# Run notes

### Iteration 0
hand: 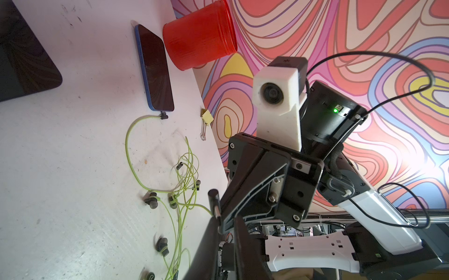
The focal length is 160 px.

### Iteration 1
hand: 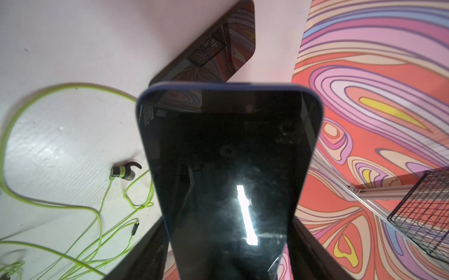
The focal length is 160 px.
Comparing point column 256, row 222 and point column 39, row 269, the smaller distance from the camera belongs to point column 256, row 222.
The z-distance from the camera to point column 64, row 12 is 90 millimetres.
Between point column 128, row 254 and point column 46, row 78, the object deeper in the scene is point column 46, row 78.
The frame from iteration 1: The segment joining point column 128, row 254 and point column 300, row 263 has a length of 80 millimetres.
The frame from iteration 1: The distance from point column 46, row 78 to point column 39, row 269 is 236 millimetres.
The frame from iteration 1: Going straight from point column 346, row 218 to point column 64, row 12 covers 980 millimetres.
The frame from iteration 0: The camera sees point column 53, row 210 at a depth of 148 millimetres.
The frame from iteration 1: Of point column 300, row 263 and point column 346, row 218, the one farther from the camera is point column 346, row 218.
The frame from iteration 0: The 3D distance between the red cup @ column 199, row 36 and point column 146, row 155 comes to 263 millimetres.
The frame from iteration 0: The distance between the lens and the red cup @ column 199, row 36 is 348 millimetres.
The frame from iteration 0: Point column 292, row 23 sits 445 millimetres from the camera.
